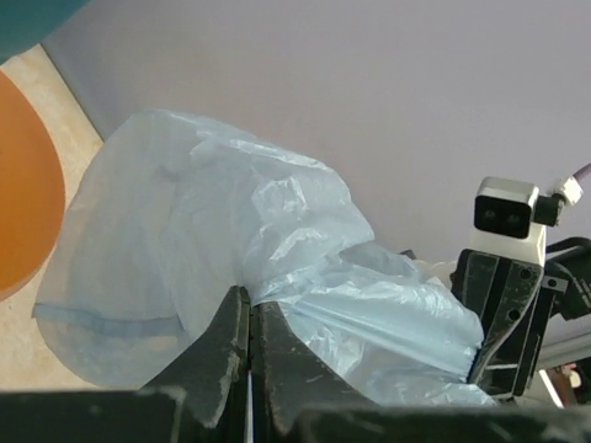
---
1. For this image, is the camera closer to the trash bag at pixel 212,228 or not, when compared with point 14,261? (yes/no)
Yes
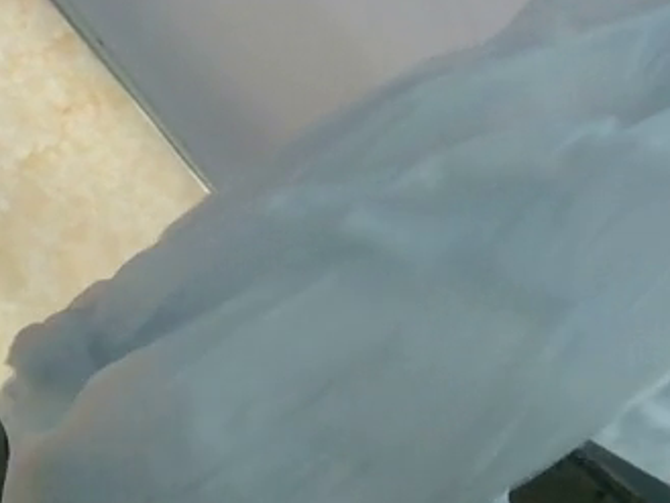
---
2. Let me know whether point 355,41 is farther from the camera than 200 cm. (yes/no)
No
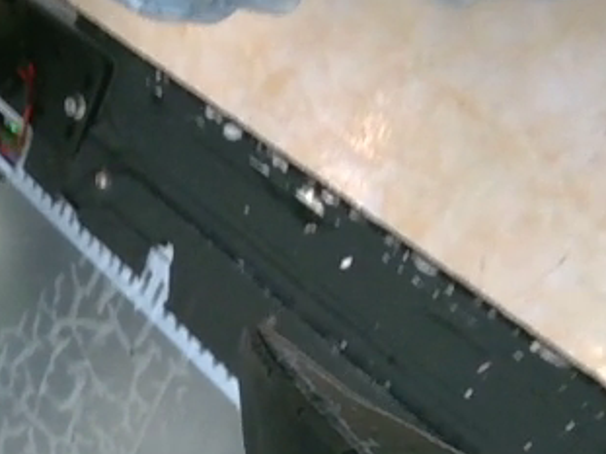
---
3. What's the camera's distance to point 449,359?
39.4 cm
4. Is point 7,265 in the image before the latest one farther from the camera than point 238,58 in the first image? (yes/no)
No
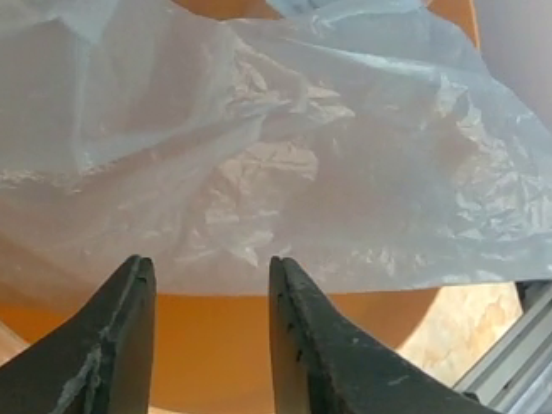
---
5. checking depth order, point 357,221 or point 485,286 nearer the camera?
Point 357,221
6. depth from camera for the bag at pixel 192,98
17.7 cm
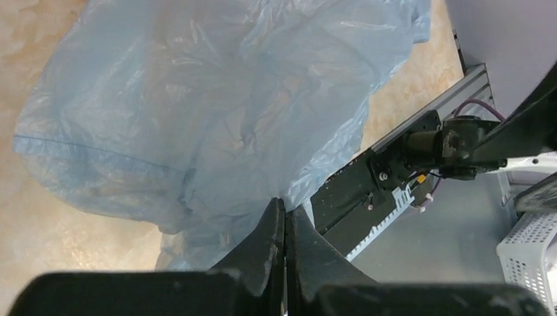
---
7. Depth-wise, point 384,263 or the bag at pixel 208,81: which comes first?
The bag at pixel 208,81
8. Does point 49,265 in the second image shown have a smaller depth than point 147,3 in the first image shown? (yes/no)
Yes
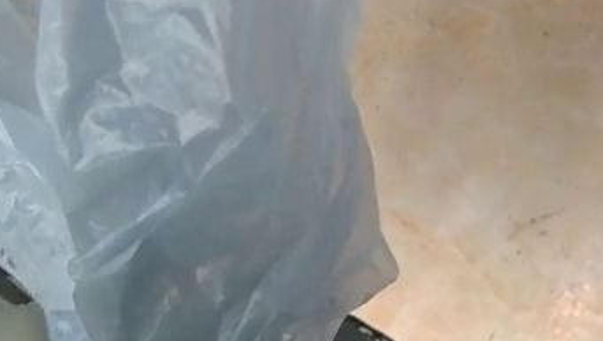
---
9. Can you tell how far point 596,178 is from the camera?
38.8 cm
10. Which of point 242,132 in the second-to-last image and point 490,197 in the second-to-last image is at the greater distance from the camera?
Point 490,197 in the second-to-last image
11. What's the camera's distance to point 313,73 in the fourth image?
18.3 cm
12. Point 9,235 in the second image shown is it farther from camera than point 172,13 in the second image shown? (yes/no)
No
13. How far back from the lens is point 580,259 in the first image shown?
46.7 cm
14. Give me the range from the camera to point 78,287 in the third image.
53.1 cm
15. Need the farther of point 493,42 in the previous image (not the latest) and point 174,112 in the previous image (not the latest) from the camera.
Point 493,42 in the previous image (not the latest)
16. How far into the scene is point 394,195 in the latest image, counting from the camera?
44.5 cm
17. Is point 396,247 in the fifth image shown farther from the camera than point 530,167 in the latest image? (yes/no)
Yes
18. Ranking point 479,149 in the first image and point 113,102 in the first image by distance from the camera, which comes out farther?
Point 113,102 in the first image
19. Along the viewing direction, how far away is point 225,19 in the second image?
83.8 cm
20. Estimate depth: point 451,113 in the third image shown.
38.9 cm
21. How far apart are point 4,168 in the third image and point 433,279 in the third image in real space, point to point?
32.0 cm
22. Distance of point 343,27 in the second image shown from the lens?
80.8 cm
